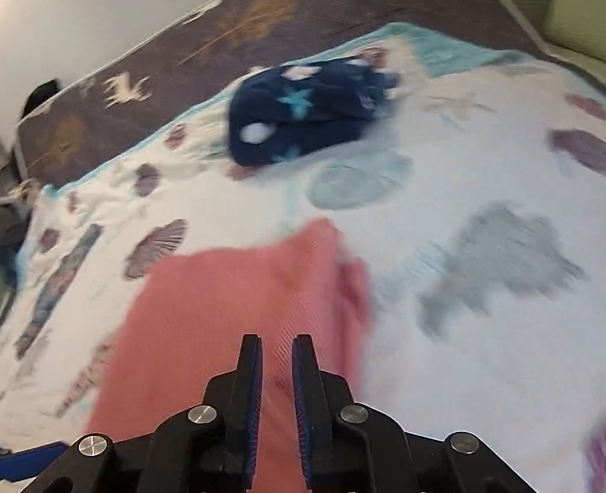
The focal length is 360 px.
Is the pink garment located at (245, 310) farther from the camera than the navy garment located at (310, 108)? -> no
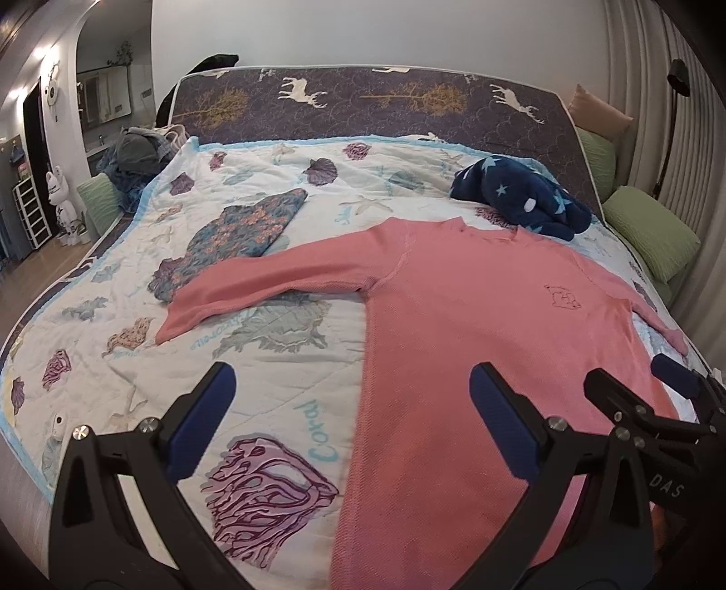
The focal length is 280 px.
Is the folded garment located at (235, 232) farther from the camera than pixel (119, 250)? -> no
